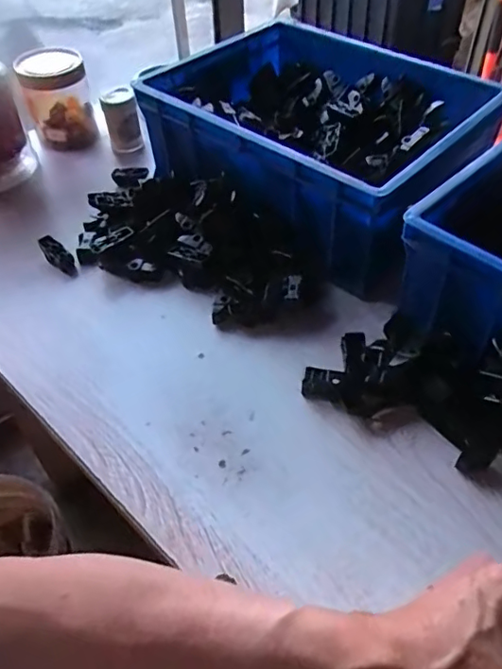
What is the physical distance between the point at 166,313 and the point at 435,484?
29.6cm

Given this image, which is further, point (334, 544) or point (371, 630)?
point (334, 544)

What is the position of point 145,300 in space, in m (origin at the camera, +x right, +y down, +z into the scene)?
(-0.110, -0.036, 0.567)

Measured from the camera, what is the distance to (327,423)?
458 millimetres

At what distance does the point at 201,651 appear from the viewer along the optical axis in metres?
0.299

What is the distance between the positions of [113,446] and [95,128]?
19.96 inches

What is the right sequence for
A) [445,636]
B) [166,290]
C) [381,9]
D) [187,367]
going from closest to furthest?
[445,636] → [187,367] → [166,290] → [381,9]

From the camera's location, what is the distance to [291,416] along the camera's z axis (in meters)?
0.465

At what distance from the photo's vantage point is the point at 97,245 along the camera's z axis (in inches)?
23.26

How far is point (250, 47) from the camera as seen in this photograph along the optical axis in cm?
71.4

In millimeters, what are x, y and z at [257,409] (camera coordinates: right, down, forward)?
(6, 65, 471)

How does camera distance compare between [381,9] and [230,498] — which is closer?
[230,498]

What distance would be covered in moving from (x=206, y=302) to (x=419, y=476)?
0.255m

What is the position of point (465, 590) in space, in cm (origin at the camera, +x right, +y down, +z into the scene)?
(11.9, 14.1, 30.0)

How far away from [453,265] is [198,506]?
0.275 m

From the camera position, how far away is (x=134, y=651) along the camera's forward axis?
0.295m

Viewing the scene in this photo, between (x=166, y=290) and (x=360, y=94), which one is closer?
(x=166, y=290)

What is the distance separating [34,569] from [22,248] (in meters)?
0.400

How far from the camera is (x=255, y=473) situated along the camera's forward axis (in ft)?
1.429

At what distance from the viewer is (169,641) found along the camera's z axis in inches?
11.69

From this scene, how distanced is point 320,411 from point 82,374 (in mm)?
218

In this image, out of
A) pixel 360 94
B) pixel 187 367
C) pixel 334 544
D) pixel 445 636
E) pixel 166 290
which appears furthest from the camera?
pixel 360 94

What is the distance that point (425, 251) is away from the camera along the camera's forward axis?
1.471 feet
